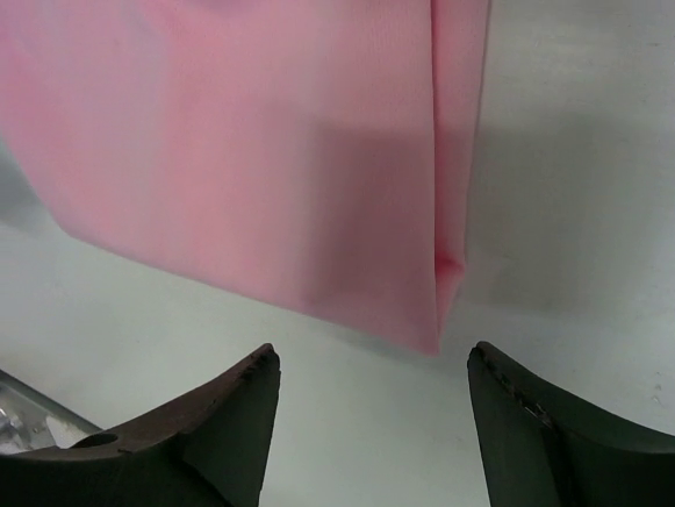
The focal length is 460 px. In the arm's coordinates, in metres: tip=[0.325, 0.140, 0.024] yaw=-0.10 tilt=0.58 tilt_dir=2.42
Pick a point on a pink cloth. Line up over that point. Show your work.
Pink cloth: pixel (267, 150)
Spot straight below the gripper: (405, 313)
Offset right in the image ≈ -0.060 m
Offset up in the image ≈ 0.052 m
Image right, in the arm's axes = (cos(yaw), sin(yaw)) = (cos(-0.10), sin(-0.10)) = (0.995, -0.100)
Image up, in the arm's axes = (-sin(yaw), cos(yaw)) = (0.100, 0.995)
Move = offset right × image right + offset up × image up = -0.060 × (0.995, -0.100) + 0.052 × (0.100, 0.995) = (-0.054, 0.058) m
New position = tip + move = (0.325, 0.140) + (-0.054, 0.058) = (0.271, 0.198) m
Length of the move = √((-0.054)² + 0.058²) = 0.079 m
Lined up before the move (within 0.02 m)? 0.079 ≥ 0.02, so no
